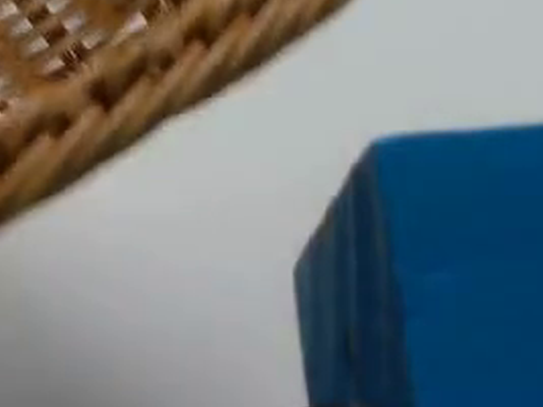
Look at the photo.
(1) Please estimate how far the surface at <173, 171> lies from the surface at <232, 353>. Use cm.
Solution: 6.8 centimetres
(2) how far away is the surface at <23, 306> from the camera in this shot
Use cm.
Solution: 38.9 centimetres
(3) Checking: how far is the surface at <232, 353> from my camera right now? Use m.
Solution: 0.400 metres
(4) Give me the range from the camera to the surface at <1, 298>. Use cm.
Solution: 38.9 centimetres
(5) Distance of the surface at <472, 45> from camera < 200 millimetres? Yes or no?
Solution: No
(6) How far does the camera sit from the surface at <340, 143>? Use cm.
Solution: 45.1 centimetres
